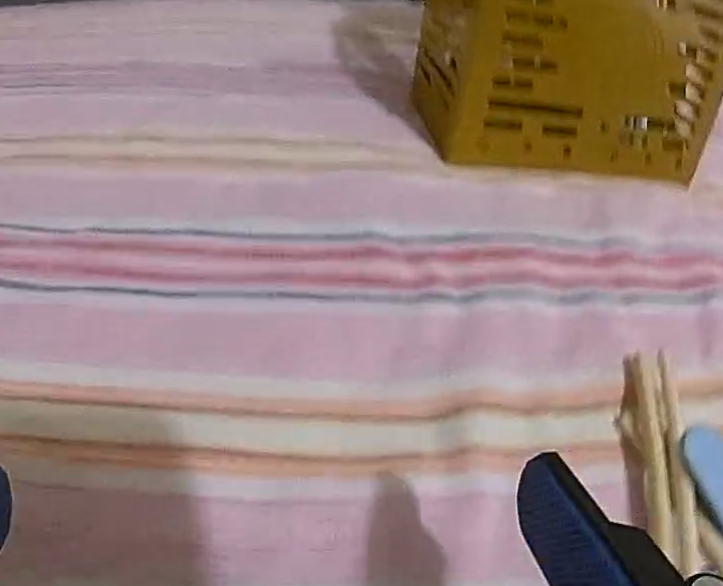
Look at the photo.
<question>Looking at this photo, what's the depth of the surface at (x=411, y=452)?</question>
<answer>168 mm</answer>
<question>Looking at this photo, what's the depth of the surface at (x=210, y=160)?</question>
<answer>251 mm</answer>
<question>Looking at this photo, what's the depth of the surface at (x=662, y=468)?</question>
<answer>168 mm</answer>
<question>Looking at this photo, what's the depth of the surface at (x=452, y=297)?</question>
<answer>214 mm</answer>
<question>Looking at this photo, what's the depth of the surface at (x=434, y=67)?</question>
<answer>291 mm</answer>
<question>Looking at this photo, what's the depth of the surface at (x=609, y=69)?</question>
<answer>257 mm</answer>
